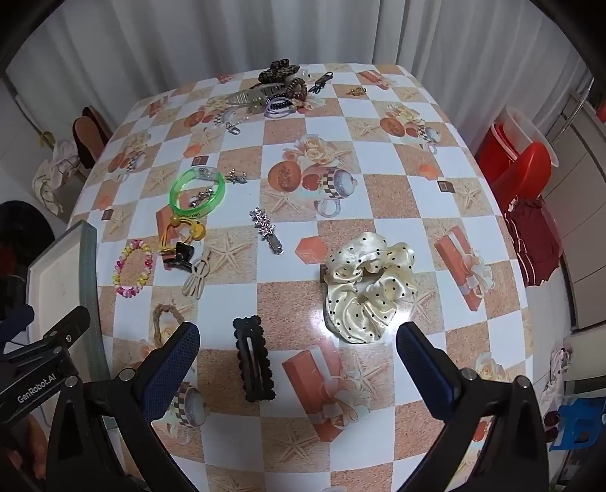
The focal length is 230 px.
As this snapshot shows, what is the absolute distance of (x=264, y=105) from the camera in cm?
33.1

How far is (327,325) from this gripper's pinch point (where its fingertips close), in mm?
90

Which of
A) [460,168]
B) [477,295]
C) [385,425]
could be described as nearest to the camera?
[385,425]

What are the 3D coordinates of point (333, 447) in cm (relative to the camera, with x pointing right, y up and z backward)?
(3.5, -17.8, -16.5)

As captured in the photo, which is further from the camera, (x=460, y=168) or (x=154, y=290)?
(x=460, y=168)

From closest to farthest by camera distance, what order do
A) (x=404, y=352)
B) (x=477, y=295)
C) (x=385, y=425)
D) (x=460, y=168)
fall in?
(x=404, y=352) < (x=385, y=425) < (x=477, y=295) < (x=460, y=168)

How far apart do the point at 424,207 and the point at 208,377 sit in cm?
30.8

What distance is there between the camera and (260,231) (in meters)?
0.250

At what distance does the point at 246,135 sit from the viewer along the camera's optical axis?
0.316 meters

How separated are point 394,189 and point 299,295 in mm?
175

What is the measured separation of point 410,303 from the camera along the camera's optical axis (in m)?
0.213

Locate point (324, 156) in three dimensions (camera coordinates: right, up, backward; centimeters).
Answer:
(3.7, 13.7, -28.9)

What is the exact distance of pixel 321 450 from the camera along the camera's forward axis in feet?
0.540

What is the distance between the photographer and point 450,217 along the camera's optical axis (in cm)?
24.5

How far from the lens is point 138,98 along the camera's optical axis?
56.0 cm

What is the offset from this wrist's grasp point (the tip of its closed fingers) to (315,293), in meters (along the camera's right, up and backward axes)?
(0.017, 0.002, -0.094)

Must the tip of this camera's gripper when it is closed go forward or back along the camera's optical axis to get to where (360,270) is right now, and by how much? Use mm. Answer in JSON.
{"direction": "forward", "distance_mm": 69}

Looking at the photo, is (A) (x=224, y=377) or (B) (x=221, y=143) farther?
(B) (x=221, y=143)

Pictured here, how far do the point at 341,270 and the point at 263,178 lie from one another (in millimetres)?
161

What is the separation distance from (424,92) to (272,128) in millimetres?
345

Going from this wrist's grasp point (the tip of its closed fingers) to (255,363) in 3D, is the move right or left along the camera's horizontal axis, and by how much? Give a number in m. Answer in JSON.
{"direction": "left", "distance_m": 0.039}

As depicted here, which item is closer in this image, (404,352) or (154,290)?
(404,352)

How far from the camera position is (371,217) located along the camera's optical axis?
0.823 ft

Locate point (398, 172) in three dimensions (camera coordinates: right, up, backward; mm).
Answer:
(136, 115, -275)

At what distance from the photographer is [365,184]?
26.8 centimetres

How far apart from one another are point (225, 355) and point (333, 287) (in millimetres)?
121
